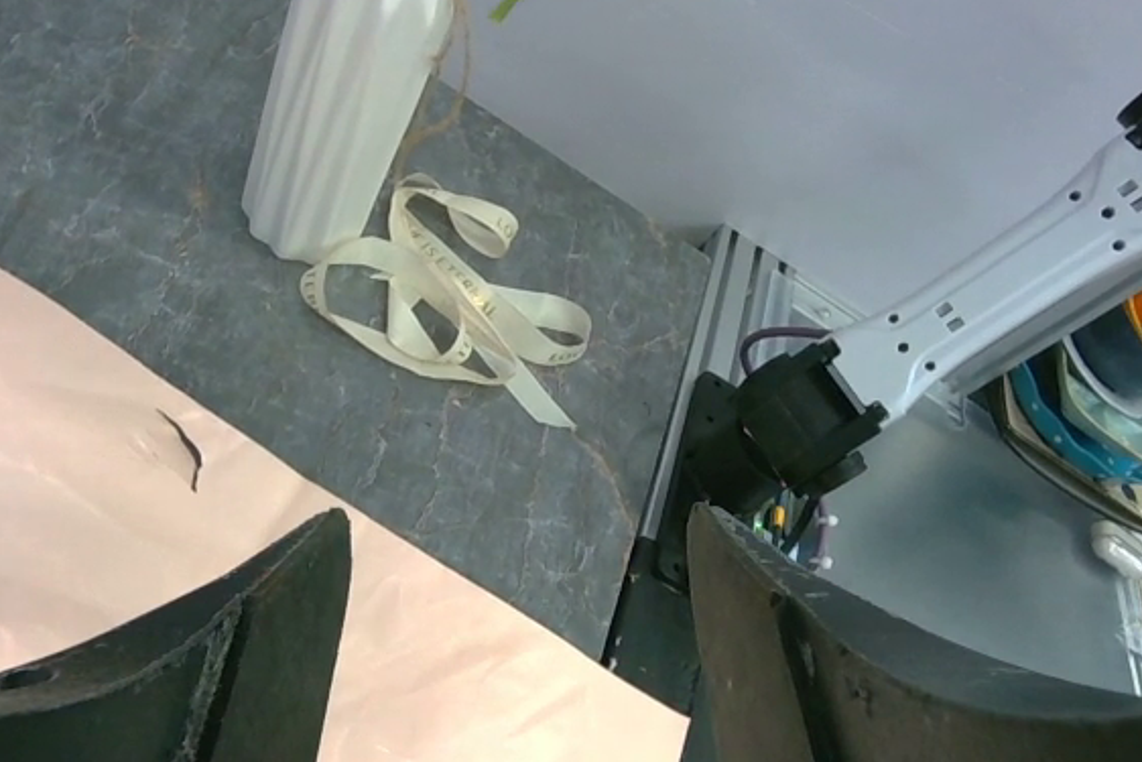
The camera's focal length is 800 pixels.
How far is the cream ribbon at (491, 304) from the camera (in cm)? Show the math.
Actual span ≈ 19.1 cm
Edge pixels: (347, 244), (585, 343)
Span in the image = √((585 − 347)² + (343 − 244)²) = 258 px
Depth = focal length × actual span ÷ span in the image = 800 × 19.1 ÷ 258 = 59.2 cm
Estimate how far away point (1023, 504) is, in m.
0.775
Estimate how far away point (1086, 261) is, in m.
0.418
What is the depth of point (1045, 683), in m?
0.073
